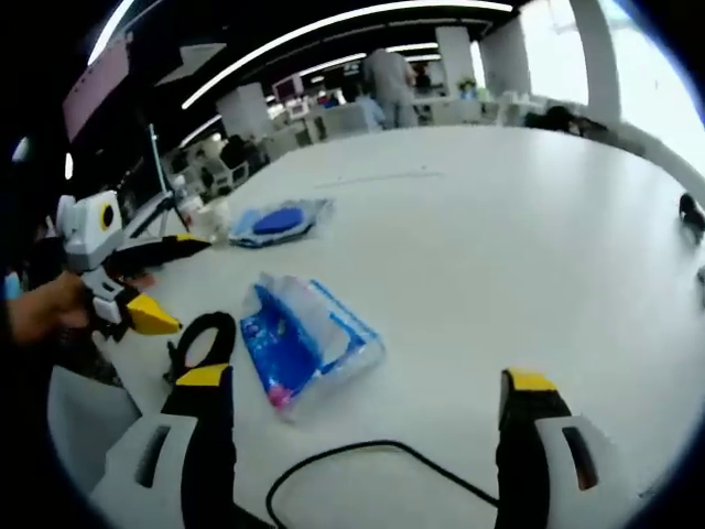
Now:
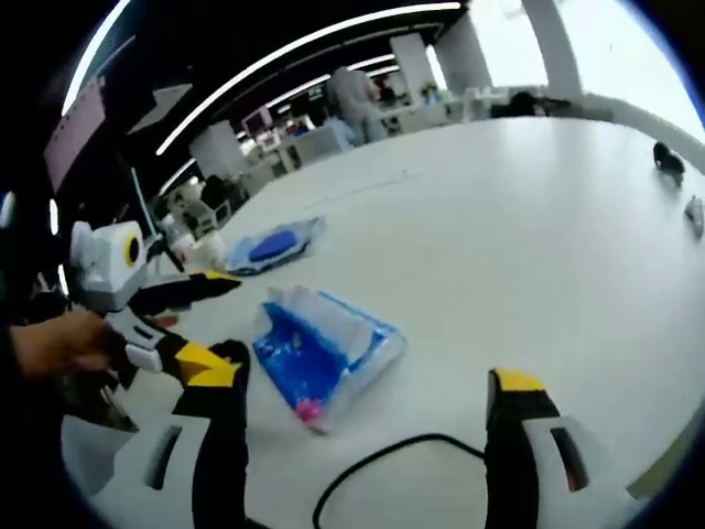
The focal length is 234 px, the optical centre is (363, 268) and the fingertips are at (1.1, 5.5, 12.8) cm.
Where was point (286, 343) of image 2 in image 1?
[272, 327]
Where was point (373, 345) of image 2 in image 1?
[351, 350]
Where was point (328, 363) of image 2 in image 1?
[306, 357]
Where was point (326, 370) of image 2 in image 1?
[303, 364]
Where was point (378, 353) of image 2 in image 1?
[353, 359]
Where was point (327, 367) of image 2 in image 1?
[304, 361]
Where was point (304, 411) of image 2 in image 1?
[276, 398]
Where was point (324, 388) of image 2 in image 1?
[298, 380]
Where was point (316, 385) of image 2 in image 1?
[291, 375]
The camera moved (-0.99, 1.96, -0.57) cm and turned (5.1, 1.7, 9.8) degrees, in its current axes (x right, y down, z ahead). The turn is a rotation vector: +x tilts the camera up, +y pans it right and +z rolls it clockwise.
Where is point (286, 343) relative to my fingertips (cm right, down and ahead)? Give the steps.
In image 1: (272, 327)
Lens distortion: small
Without the rotation = (272, 327) rotated by (-5.1, -1.7, -9.8) degrees = (275, 367)
Parallax in y = 367 - 343 = 24 px
Pixels from centre = 367 - 268 = 99 px
Depth = (focal length * move down - pixels from centre * move ahead) / parallax = (234 * 1.96 - 99 * (-0.57)) / 24 = (458.64 - (-56.43)) / 24 = 515.07 / 24 = 21.5 cm
Right of the camera: about -7.6 cm
Down from the camera: about 7.4 cm
From the fingertips = (right, down, depth) - fingertips = (-7.6, 7.4, 21.5) - (1.1, 5.5, 12.8) = (-8.7, 1.9, 8.7) cm
Would closing now pinch that exact spot? no
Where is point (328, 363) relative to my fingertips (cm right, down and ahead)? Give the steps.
In image 1: (306, 357)
Lens distortion: too large to triangulate
Estimated depth: about 16.9 cm
Right of the camera: about -2.7 cm
Down from the camera: about 7.3 cm
From the fingertips = (right, down, depth) - fingertips = (-2.7, 7.3, 16.9) - (1.1, 5.5, 12.8) = (-3.8, 1.8, 4.1) cm
Would closing now pinch that exact spot? no
